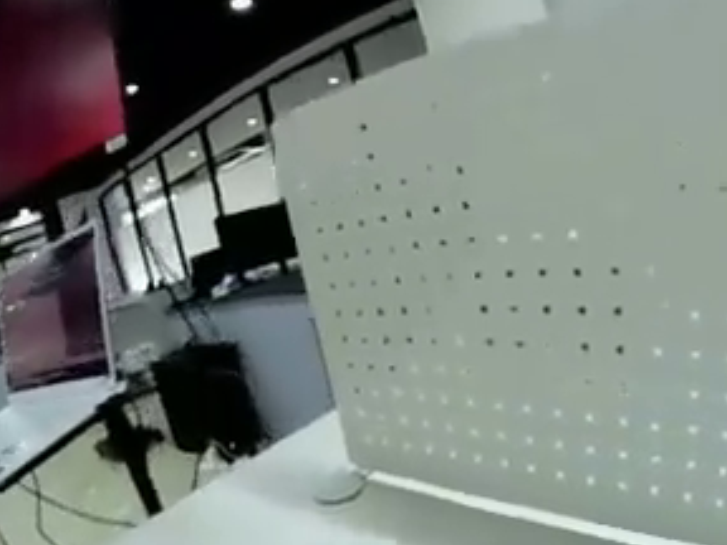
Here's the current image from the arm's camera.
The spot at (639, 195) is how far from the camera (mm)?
293mm.
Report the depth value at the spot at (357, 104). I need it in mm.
424mm.
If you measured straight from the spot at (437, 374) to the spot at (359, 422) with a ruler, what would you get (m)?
0.12m.
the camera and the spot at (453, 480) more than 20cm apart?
Yep.
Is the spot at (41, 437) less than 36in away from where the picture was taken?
Yep.
